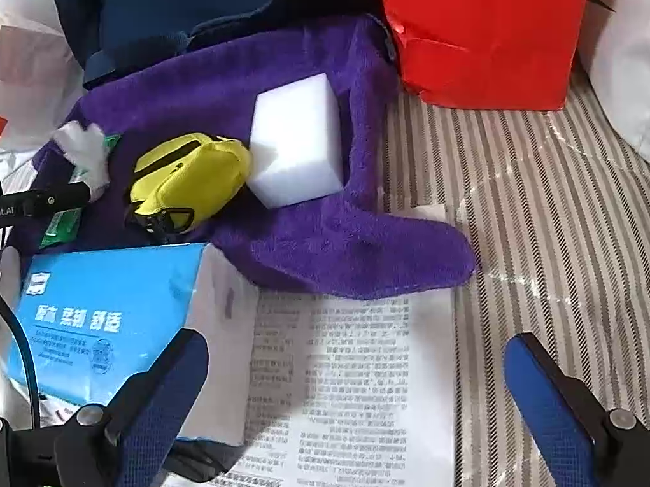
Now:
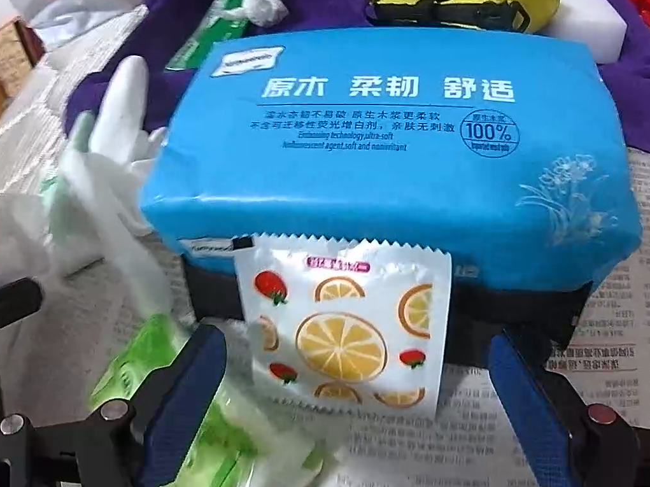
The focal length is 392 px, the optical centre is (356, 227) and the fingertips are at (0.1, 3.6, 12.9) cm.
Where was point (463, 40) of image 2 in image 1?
[126, 264]
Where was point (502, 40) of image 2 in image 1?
[148, 258]
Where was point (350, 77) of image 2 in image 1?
[63, 308]
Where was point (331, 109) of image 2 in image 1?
[54, 333]
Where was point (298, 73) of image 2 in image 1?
[49, 301]
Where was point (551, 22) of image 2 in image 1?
[249, 182]
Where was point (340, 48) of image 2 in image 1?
[72, 274]
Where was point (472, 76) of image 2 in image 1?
[106, 309]
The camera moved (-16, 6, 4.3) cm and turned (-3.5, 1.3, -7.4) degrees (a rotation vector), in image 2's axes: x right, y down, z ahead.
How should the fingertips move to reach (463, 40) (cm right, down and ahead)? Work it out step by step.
Same point in image 1: (126, 264)
Lens distortion: too large to triangulate
Depth: about 12.1 cm
Right of the camera: about 3.7 cm
Down from the camera: about -6.5 cm
From the fingertips = (right, down, depth) - fingertips = (3.7, -6.5, 12.1) - (0.1, 3.6, 12.9) = (3.6, -10.1, -0.8) cm
Between the fingers? no
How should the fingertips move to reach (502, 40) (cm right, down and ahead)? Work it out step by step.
Same point in image 1: (148, 258)
Lens distortion: too large to triangulate
Depth: about 12.0 cm
Right of the camera: about 5.2 cm
Down from the camera: about -6.6 cm
From the fingertips = (right, down, depth) - fingertips = (5.2, -6.6, 12.0) - (0.1, 3.6, 12.9) = (5.1, -10.2, -0.9) cm
Between the fingers? no
